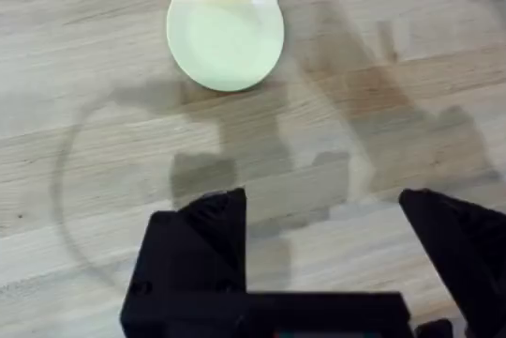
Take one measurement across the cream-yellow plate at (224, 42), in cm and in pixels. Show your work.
Actual span ≈ 11.2 cm
Opposite edges: (168, 46), (282, 46)
Span in the image = 282 - 168 = 114 px
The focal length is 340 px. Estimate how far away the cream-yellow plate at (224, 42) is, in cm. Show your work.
Distance = focal length × actual span / span in the image = 340 × 11.2 / 114 = 33.4 cm
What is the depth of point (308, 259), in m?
0.389
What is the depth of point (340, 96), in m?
0.367
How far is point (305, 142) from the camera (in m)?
0.369
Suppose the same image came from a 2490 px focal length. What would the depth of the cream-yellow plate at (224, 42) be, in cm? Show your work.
Distance = focal length × actual span / span in the image = 2490 × 11.2 / 114 = 244.6 cm
